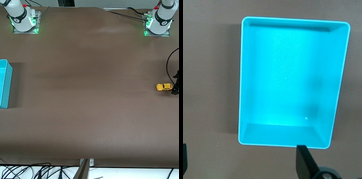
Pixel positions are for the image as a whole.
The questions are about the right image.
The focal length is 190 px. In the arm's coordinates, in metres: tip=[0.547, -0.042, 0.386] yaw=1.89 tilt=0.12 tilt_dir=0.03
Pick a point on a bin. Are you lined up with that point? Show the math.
Bin: pixel (241, 85)
Where the gripper would land: (254, 71)
Offset right in the image: about -0.030 m
Offset up in the image: about -0.015 m
Image right, in the arm's axes = (cos(yaw), sin(yaw)) = (cos(1.89), sin(1.89)) = (-0.314, 0.949)
Image up, in the arm's axes = (-sin(yaw), cos(yaw)) = (-0.949, -0.314)
Move = offset right * image right + offset up * image up = -0.030 * (-0.314, 0.949) + (-0.015) * (-0.949, -0.314) = (0.024, -0.024) m
Goal = tip + move = (0.547, -0.042) + (0.024, -0.024) = (0.571, -0.066) m
Distance to move = sqrt(0.024^2 + (-0.024)^2) = 0.034 m
Lined up (within 0.02 m)? 0.034 >= 0.02, so no
